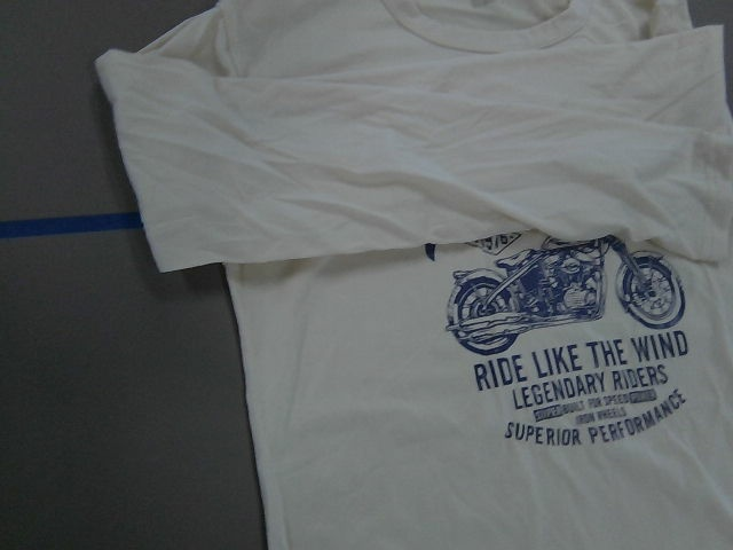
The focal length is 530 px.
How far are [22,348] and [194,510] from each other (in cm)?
12.6

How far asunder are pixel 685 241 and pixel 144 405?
1.220 feet

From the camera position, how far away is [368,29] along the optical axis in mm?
371

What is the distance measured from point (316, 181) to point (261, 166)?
0.116 feet

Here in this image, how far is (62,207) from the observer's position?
305mm

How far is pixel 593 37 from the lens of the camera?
0.41 meters

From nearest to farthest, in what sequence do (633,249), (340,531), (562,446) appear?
(340,531) < (562,446) < (633,249)

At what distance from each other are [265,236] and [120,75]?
13.4 cm

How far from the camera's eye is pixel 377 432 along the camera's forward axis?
31.0 cm

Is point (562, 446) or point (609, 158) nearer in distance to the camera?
point (562, 446)

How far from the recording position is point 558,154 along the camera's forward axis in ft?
1.24

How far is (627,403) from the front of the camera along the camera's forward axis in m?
0.34

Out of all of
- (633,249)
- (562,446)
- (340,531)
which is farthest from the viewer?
(633,249)

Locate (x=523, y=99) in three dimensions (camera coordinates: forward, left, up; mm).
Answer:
(383, -113, 129)

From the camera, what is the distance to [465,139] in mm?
367

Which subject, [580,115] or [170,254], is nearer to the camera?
[170,254]

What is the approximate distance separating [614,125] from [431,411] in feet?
0.83

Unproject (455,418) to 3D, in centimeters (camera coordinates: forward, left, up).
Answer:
(32.0, -5.3, -8.4)

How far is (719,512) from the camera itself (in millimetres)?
338

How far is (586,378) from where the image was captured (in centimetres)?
34.3

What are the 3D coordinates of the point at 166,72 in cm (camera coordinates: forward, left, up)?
(33.5, 12.6, 12.9)

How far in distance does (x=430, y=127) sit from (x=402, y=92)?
0.03 metres

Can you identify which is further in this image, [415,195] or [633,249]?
[633,249]
